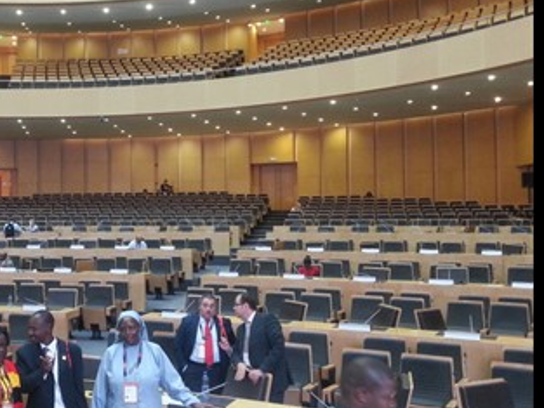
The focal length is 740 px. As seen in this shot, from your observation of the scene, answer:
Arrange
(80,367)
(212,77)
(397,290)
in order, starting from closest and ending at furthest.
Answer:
(80,367) < (397,290) < (212,77)

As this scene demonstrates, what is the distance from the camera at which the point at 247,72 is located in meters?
22.2

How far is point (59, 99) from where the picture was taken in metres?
22.9

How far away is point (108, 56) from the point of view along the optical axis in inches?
1142

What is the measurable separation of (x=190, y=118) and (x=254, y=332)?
18966 mm

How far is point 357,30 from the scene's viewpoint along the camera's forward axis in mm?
26763

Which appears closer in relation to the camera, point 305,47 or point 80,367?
point 80,367

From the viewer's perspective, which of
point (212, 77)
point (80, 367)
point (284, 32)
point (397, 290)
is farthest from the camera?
point (284, 32)

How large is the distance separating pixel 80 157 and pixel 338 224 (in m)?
14.4

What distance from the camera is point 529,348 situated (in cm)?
676

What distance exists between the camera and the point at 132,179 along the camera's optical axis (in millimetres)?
29150

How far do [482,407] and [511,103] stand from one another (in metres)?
20.3

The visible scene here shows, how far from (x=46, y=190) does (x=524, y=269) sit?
21.8m

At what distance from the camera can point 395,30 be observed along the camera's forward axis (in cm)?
2529

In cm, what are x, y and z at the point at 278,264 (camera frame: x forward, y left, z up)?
(1228, -8, -98)

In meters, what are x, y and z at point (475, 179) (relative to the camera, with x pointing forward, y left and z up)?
(24.95, -6.14, 0.76)

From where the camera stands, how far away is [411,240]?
1490 cm

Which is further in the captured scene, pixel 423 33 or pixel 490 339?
pixel 423 33

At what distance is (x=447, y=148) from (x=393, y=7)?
504 cm

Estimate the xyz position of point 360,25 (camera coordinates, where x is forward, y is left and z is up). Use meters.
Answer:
(26.74, -2.93, 6.15)

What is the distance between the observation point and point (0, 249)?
14786 mm

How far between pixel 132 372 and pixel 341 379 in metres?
2.17
